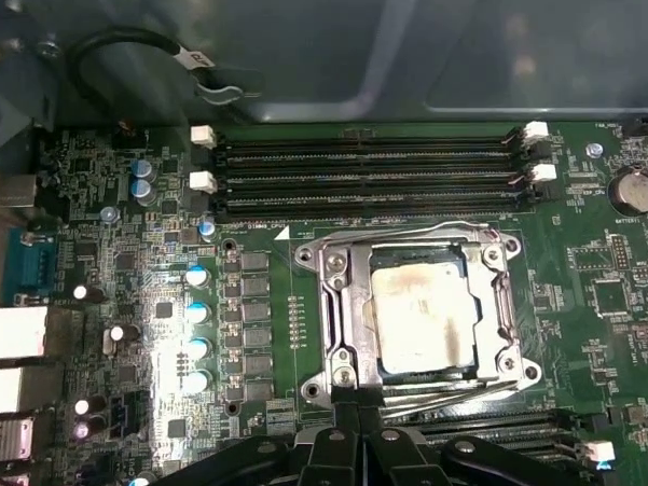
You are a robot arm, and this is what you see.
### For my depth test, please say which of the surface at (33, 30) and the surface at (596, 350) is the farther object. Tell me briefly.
Looks like the surface at (596, 350).

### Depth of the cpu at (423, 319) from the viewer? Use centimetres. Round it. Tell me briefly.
18 centimetres from the camera.

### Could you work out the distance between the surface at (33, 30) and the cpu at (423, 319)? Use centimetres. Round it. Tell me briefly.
They're about 17 centimetres apart.

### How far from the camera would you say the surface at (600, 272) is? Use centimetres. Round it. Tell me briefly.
It's 20 centimetres away.

